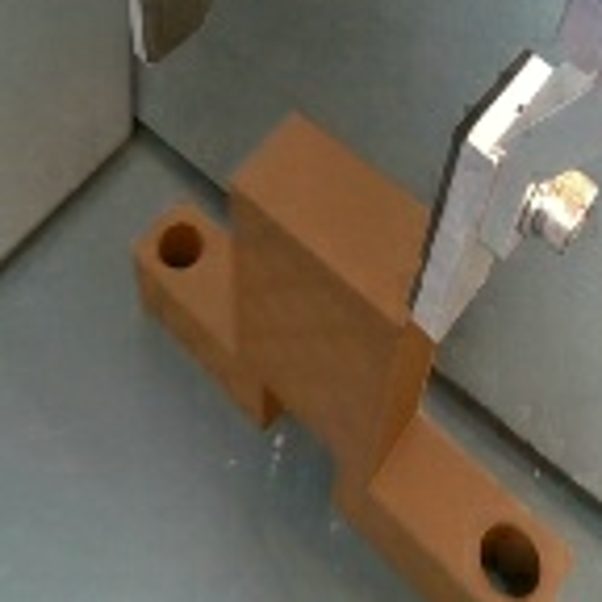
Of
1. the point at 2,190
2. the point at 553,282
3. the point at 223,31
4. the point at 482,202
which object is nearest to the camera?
the point at 482,202

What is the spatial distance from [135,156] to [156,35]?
0.172 meters

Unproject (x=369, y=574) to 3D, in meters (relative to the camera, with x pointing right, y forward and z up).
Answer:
(0.024, 0.240, -0.074)

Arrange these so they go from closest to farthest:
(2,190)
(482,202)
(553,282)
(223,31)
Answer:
1. (482,202)
2. (553,282)
3. (2,190)
4. (223,31)

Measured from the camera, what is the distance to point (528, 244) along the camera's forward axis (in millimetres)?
259

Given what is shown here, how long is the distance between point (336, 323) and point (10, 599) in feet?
0.465

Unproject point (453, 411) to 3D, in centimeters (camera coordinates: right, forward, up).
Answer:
(6.2, 27.3, -3.4)

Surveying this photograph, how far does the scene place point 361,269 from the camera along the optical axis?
17.4cm

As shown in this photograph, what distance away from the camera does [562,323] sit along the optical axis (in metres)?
0.254

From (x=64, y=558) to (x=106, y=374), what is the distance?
0.060 meters

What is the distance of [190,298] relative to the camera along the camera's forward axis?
25.5 centimetres

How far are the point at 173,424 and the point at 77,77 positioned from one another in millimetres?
140

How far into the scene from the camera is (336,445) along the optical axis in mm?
223

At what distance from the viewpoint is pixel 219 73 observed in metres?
0.311

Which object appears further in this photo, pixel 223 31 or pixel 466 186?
pixel 223 31

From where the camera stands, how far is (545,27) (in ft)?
0.831

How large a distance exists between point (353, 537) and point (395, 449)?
35mm

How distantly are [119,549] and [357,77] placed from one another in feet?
0.572

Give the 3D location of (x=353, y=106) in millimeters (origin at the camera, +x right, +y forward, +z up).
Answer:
(22, 285, 63)

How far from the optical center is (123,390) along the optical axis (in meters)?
0.269

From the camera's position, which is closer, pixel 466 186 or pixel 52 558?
pixel 466 186

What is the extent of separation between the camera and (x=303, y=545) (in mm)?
244

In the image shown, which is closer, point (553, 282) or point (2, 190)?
point (553, 282)
